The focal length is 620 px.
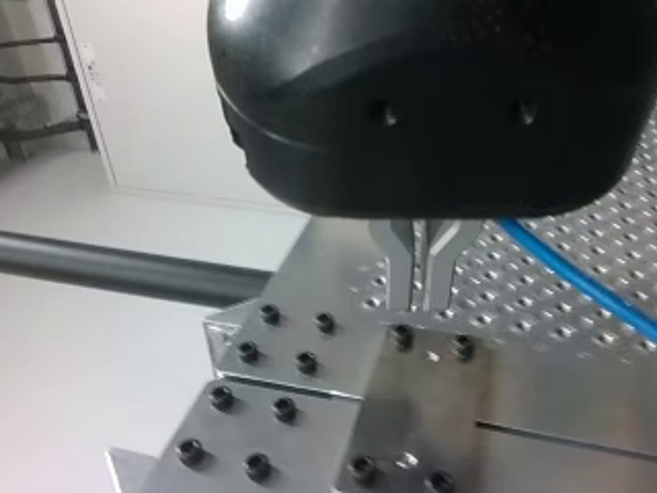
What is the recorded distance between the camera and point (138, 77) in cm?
163.4

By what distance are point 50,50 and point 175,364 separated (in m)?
1.135

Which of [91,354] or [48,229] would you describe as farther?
[48,229]

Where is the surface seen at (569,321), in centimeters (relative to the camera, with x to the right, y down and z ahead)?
(12.5, 3.9, 31.6)

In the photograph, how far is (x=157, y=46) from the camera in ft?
5.133

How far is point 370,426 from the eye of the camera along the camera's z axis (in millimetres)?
262

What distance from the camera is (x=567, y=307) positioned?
0.327m

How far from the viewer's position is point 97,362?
131.6 cm

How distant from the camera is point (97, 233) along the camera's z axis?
169.9 centimetres

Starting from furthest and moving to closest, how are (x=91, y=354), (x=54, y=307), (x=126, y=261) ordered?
(x=54, y=307) → (x=91, y=354) → (x=126, y=261)

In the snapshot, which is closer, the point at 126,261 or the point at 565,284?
the point at 565,284

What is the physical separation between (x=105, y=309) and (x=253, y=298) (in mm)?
1155

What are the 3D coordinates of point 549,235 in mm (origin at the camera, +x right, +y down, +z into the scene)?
(139, -7, 386)

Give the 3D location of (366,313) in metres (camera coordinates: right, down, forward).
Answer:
(0.020, 0.036, 0.330)

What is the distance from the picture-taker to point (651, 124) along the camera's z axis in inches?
20.27

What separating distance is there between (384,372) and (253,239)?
136.8 cm

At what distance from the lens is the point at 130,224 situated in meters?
1.729

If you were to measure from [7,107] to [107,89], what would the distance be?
0.485 metres

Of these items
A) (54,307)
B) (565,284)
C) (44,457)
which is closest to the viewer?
(565,284)

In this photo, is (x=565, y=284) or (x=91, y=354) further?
(x=91, y=354)

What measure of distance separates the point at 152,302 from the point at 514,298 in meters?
1.244

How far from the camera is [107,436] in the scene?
116.2 centimetres

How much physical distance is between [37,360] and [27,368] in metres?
0.025
